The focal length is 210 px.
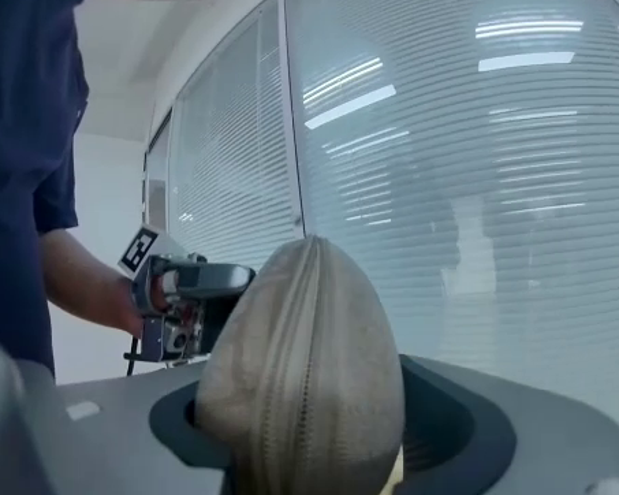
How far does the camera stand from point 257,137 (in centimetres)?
76.2

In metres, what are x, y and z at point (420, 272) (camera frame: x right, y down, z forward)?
(0.245, 0.056, 0.415)

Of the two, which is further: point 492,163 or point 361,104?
point 361,104

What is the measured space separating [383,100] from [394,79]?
7.0 cm

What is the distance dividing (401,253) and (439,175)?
0.20 m

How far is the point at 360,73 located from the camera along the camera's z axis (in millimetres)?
496

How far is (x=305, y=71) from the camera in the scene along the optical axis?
0.61 metres

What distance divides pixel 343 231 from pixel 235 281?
39.5 centimetres

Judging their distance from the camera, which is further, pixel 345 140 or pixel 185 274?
pixel 345 140

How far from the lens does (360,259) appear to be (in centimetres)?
50.4

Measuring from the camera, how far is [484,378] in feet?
0.18

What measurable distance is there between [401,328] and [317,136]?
1.918 ft

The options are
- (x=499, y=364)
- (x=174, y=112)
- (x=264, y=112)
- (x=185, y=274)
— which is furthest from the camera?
(x=174, y=112)

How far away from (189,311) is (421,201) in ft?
1.53

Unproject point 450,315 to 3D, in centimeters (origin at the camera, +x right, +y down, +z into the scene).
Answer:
(30.1, 14.5, 37.1)

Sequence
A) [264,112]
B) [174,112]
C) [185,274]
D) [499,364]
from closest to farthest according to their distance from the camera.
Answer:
[185,274] → [499,364] → [264,112] → [174,112]

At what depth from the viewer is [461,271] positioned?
0.36m

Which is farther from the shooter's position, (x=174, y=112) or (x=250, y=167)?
(x=174, y=112)

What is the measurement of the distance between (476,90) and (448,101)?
0.239ft

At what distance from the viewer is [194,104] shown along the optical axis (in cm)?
119.6

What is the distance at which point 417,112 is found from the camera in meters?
0.41

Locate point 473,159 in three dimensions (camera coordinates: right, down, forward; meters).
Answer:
(0.341, -0.190, 0.339)

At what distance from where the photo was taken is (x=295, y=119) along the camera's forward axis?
2.062ft
